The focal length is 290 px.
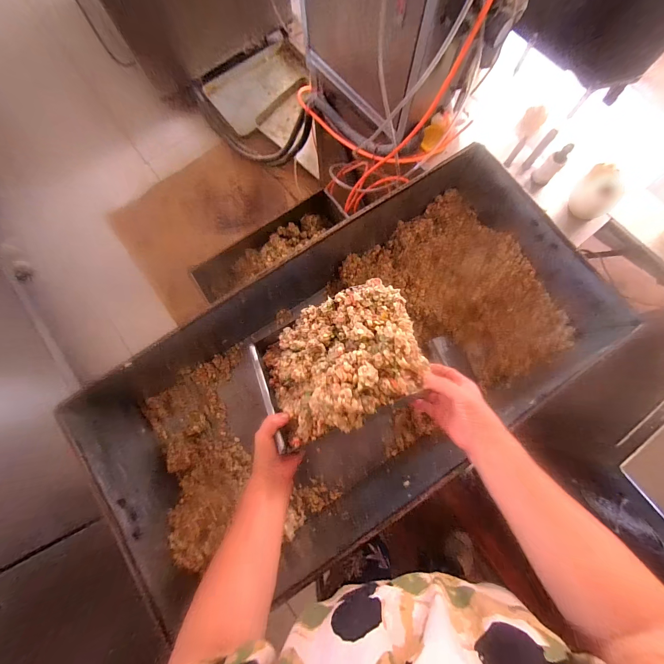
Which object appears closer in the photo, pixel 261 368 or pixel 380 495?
pixel 261 368

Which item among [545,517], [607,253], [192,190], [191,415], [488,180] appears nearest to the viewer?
[545,517]

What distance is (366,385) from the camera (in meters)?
0.406

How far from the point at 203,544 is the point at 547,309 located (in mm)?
788

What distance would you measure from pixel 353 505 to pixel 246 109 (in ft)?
6.877

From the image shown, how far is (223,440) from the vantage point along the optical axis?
2.141ft

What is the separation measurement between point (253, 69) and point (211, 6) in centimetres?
32.1

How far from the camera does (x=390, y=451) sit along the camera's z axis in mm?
642

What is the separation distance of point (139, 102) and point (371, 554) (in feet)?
8.101

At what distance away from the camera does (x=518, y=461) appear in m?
0.361

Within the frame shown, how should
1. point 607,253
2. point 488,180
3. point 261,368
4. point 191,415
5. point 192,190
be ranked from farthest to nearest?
point 192,190 > point 607,253 > point 191,415 > point 488,180 > point 261,368

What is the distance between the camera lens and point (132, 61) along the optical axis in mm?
1603

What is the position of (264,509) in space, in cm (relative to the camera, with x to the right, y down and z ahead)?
(-9.4, 24.5, 40.7)

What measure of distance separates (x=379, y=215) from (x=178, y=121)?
195.3 cm

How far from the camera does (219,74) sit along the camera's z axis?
1.822 metres

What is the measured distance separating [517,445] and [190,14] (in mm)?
2472

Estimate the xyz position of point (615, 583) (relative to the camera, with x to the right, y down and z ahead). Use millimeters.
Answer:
(273, 243, 284)

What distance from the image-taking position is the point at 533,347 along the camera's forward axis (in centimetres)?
62.1

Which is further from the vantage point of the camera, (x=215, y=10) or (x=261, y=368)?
(x=215, y=10)

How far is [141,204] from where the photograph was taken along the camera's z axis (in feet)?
5.087

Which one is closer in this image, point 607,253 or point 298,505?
point 298,505

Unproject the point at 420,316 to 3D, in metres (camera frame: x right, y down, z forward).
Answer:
(0.196, -0.034, 0.654)

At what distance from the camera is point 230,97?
5.780ft
